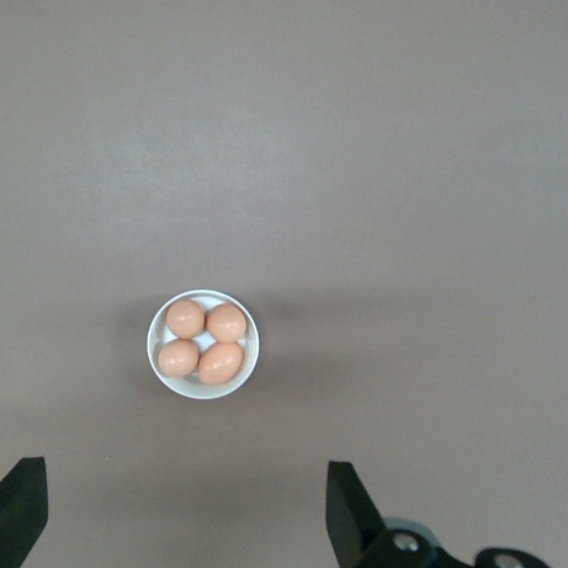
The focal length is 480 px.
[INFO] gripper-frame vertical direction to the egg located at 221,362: down
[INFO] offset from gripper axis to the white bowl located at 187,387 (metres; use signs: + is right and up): (-0.024, -0.080)
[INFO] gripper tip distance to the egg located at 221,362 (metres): 0.343
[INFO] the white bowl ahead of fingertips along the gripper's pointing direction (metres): 0.354
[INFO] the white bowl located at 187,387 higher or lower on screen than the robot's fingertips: higher
